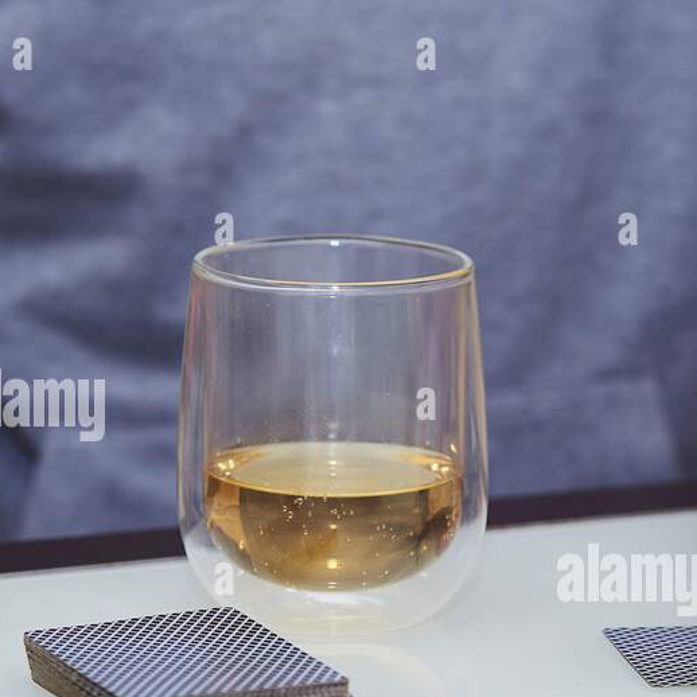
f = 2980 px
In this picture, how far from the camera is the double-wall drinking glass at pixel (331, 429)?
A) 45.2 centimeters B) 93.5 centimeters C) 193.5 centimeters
B) 93.5 centimeters

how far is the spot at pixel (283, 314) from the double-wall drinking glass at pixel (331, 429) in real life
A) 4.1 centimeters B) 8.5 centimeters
A) 4.1 centimeters

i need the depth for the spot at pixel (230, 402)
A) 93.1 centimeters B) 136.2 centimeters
A) 93.1 centimeters

